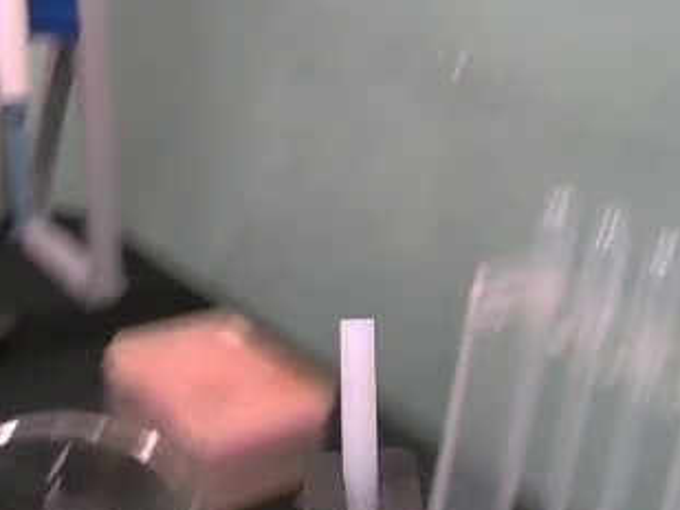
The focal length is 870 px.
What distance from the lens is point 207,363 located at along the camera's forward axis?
1.704 ft

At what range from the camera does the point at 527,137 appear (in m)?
0.806

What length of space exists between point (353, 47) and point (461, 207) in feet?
0.744

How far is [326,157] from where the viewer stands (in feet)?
3.342

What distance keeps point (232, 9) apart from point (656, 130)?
60.9 centimetres

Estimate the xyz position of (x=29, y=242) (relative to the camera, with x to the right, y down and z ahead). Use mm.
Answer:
(-281, -11, 776)

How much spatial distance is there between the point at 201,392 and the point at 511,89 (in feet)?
1.510

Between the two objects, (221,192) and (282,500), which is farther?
(221,192)

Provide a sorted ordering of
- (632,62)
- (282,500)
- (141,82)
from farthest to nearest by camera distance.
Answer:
(141,82), (632,62), (282,500)

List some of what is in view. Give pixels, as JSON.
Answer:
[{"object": "stirring rod", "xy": [357, 449]}]

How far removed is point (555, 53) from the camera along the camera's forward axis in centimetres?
76.8

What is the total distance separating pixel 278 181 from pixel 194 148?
0.648 ft

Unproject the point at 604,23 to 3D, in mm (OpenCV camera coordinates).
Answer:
(224, -197, 728)

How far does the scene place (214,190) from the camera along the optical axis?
1.208 meters

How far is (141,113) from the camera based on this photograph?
1326mm

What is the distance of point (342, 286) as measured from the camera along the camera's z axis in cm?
103.5

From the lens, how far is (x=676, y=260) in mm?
715
